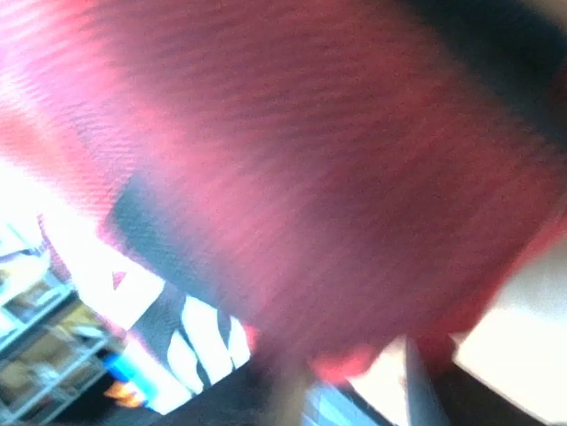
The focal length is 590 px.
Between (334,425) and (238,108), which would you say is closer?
(238,108)

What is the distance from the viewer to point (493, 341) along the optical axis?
0.15m

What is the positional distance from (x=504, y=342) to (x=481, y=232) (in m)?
0.08

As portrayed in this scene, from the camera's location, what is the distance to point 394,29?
0.08 meters

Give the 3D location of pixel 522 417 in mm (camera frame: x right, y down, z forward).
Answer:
(33, 28, 76)

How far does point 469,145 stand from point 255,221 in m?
0.03

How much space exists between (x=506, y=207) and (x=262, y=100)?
0.04 meters

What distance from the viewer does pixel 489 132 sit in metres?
0.07

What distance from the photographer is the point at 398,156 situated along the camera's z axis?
7.9 cm

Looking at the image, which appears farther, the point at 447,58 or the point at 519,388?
the point at 519,388

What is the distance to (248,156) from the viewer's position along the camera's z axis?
0.285ft

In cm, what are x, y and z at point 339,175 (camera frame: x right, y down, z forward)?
(0.8, -0.5, 8.2)

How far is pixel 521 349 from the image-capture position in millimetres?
138

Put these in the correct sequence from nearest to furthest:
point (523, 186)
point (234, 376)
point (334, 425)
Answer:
point (523, 186)
point (234, 376)
point (334, 425)

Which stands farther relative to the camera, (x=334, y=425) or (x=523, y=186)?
(x=334, y=425)

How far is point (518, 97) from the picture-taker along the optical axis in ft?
0.25

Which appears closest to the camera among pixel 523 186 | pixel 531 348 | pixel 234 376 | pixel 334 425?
pixel 523 186

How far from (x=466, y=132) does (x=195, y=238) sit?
46 millimetres

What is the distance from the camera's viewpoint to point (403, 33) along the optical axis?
7.8cm

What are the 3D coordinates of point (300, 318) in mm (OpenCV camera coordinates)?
(3, 17, 92)

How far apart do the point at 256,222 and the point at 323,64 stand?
25mm

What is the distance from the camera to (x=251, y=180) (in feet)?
0.29
